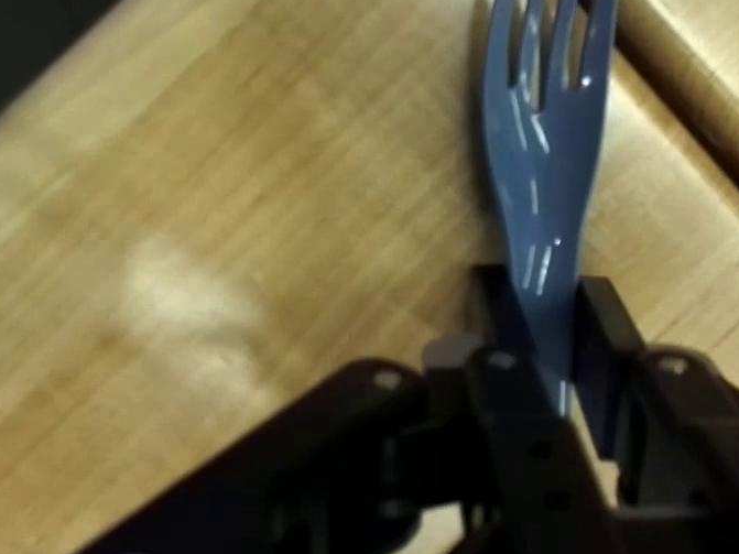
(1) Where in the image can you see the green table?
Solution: Not in view
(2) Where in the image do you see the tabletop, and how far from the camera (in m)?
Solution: (191, 216), 0.17m
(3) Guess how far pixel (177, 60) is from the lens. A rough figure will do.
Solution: Roughly 0.17m
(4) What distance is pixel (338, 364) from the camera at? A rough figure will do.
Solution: Roughly 0.17m
